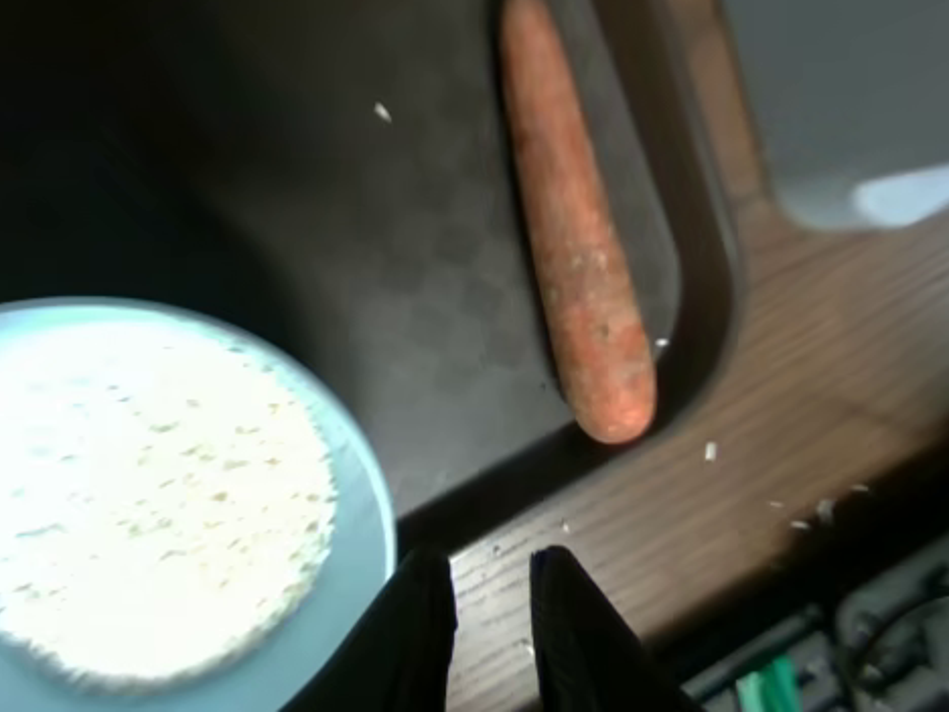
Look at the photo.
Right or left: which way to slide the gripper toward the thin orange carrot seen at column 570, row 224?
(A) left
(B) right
(B)
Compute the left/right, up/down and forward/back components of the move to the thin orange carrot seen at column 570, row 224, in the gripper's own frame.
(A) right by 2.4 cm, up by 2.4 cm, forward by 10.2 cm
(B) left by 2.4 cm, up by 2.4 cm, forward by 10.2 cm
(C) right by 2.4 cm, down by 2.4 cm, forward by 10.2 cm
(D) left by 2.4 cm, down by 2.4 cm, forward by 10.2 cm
(A)
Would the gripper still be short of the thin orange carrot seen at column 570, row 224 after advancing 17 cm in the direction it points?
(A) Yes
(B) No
(B)
